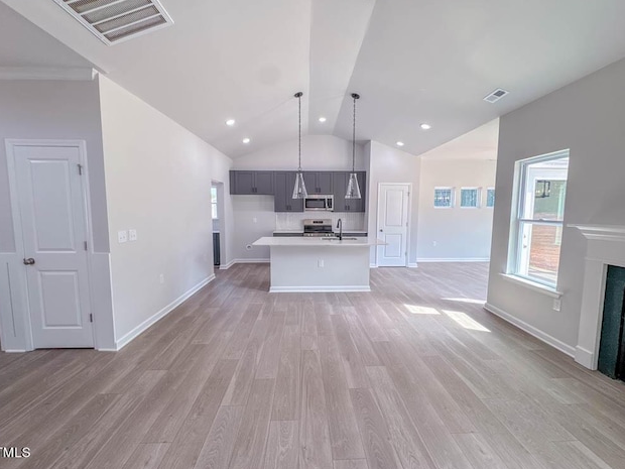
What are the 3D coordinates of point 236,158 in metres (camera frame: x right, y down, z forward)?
(-1.94, -1.93, 6.75)

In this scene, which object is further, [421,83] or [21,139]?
[421,83]

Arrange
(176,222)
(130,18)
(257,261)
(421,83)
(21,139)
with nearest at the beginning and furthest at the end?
1. (130,18)
2. (21,139)
3. (421,83)
4. (176,222)
5. (257,261)

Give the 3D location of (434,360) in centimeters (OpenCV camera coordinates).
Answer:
(116, 119, 253)

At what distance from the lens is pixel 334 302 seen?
162 inches

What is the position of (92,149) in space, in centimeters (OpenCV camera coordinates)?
(-205, -79, 247)

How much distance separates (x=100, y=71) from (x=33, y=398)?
8.98ft

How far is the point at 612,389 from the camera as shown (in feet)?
6.94

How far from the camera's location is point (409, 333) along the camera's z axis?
309 centimetres

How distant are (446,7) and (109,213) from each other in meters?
3.47

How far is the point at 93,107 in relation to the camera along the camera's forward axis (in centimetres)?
242

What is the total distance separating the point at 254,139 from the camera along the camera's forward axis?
572 cm

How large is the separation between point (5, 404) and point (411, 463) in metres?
2.81

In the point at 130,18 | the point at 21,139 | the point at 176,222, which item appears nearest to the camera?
the point at 130,18

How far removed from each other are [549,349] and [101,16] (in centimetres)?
487

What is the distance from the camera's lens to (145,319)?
3168 millimetres

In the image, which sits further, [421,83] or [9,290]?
[421,83]

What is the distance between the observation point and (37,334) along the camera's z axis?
2.66m

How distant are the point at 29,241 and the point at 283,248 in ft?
9.92

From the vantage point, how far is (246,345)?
280 cm

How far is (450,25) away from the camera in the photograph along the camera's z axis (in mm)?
2292

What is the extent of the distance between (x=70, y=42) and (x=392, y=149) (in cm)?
575

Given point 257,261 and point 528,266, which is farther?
point 257,261
